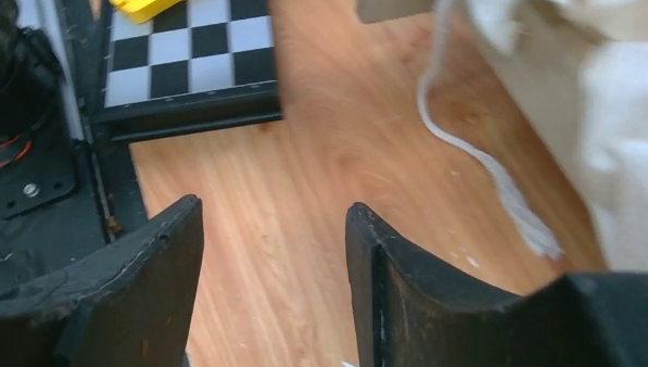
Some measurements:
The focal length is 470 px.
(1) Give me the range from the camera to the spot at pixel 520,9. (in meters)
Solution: Approximately 0.205 m.
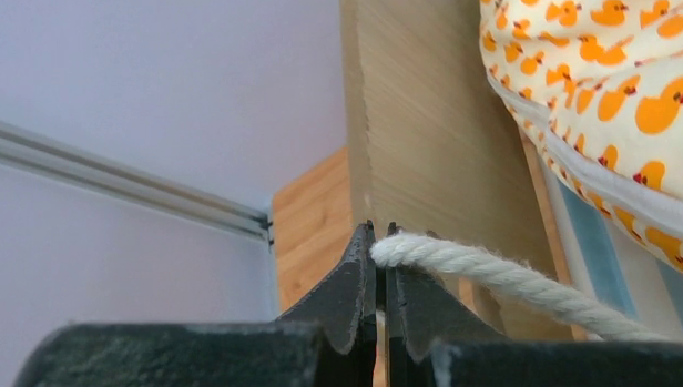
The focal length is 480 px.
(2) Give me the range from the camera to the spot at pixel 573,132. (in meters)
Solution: Approximately 0.223 m.
